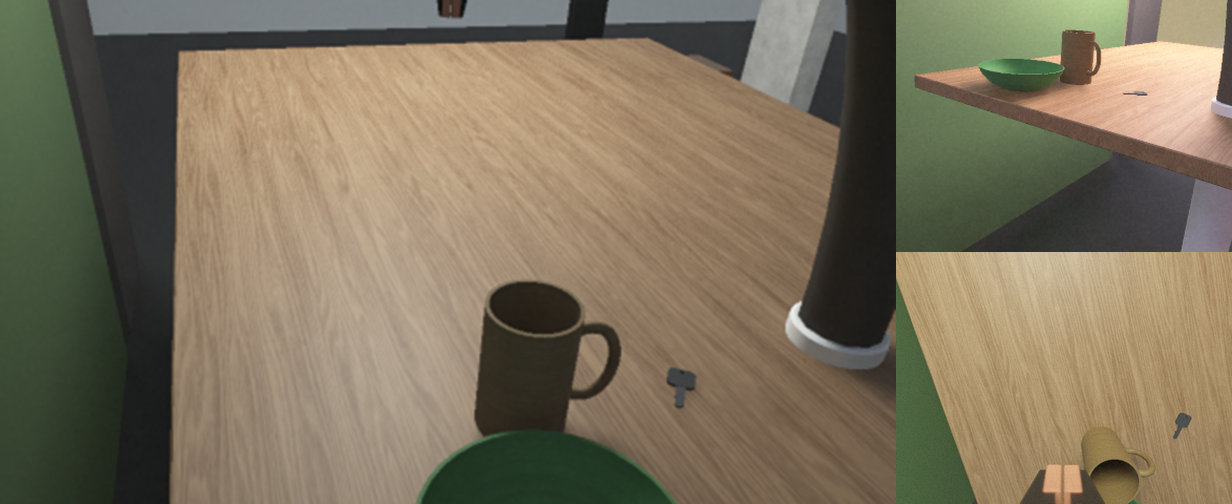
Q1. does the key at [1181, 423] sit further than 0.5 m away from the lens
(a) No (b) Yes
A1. a

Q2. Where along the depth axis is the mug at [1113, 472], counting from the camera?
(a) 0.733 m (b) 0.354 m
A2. b

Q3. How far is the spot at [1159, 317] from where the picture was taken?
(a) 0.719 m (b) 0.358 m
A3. b

